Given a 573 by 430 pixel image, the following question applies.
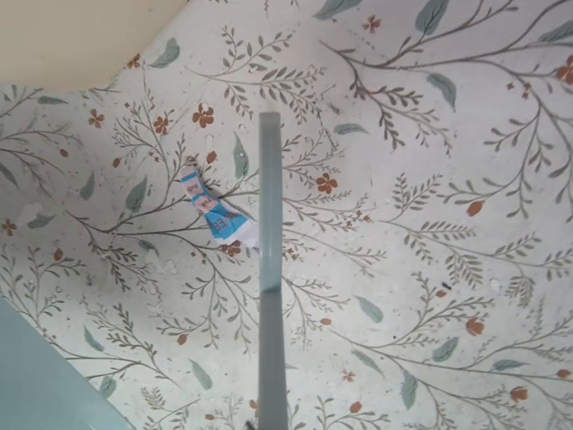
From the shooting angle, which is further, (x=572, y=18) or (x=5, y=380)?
(x=572, y=18)

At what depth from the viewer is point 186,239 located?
31.7cm

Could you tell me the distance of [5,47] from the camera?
0.190 m

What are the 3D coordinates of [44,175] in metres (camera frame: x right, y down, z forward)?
(-0.210, -0.032, 0.336)

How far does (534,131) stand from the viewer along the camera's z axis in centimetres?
25.7

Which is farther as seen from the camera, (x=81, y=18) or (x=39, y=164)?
(x=39, y=164)

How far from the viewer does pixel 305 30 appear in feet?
0.911

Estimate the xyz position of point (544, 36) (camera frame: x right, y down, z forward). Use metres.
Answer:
(0.158, -0.102, 0.249)

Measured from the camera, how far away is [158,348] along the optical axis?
1.104 feet

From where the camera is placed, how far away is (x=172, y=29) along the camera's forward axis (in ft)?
0.969

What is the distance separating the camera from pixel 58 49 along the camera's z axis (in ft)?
0.714

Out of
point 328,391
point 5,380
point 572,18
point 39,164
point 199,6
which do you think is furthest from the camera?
point 39,164

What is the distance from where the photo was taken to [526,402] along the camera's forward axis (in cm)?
28.0

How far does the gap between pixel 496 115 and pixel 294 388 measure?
0.240 metres

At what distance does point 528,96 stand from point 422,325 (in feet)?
0.522

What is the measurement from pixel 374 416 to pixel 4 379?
0.252 m

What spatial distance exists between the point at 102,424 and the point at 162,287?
0.135m

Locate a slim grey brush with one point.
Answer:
(271, 259)
